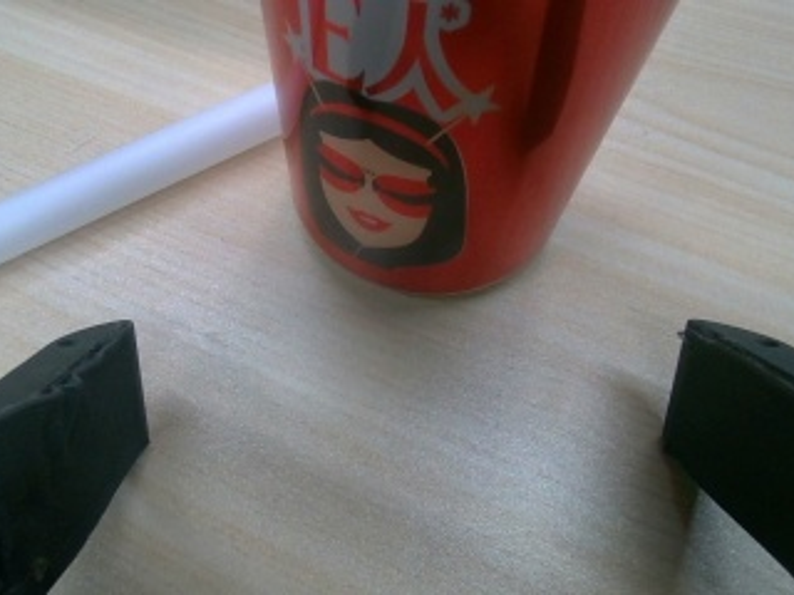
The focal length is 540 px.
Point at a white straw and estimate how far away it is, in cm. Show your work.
Position in the image: (38, 209)
Edge pixels: (37, 185), (60, 237)
Span in the image = sqrt((60 - 37)^2 + (237 - 185)^2) = 57 px
Physical span: about 1.2 cm
Distance = focal length * physical span / span in the image = 540 * 1.2 / 57 = 11.4 cm
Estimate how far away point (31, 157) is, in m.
0.13
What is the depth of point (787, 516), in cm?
6.4
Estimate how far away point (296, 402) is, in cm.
10.0
